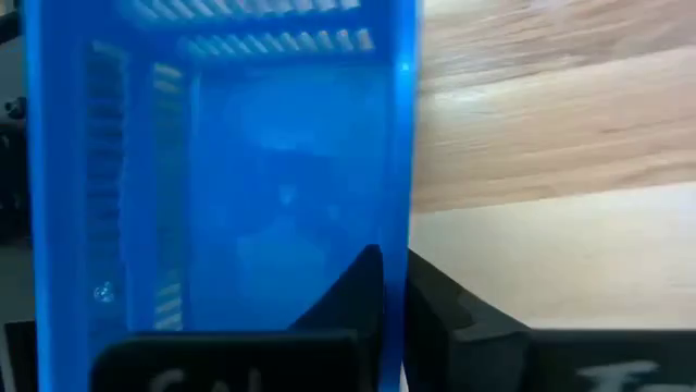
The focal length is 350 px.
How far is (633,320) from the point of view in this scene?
4.86 inches

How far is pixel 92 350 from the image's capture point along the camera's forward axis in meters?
0.13

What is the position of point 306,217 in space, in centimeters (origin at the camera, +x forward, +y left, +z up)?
(14.8, 1.9, -0.7)

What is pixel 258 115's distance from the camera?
0.15 meters

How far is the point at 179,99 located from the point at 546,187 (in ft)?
0.50

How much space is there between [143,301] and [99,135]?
0.228ft

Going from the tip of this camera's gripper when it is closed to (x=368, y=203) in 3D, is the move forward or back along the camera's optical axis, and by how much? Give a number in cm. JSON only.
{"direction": "forward", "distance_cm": 3.2}

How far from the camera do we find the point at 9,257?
0.16 metres

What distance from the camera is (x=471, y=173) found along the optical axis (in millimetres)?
133

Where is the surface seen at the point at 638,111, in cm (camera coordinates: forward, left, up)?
(11.9, -9.8, 3.0)

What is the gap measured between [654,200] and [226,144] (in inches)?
6.42

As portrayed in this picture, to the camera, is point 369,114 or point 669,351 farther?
point 369,114

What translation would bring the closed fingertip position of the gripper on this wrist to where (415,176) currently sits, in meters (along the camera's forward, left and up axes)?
(0.028, -0.015, 0.028)

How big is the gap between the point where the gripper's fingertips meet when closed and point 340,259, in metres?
0.04

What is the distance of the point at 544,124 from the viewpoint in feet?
0.41

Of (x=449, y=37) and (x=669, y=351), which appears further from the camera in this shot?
(x=449, y=37)

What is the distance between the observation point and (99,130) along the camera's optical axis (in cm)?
12.7

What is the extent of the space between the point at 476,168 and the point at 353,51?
2.55 inches

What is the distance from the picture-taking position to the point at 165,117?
0.15 m

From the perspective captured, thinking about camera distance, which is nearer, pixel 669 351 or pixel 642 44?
pixel 669 351

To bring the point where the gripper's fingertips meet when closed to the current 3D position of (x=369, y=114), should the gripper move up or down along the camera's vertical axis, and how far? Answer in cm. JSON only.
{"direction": "up", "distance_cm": 5.2}

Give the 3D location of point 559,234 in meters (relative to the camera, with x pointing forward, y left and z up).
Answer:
(0.127, -0.076, -0.013)

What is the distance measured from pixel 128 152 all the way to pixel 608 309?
19.1 centimetres

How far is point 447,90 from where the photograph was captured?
132 mm

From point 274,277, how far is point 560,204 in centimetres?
11.7
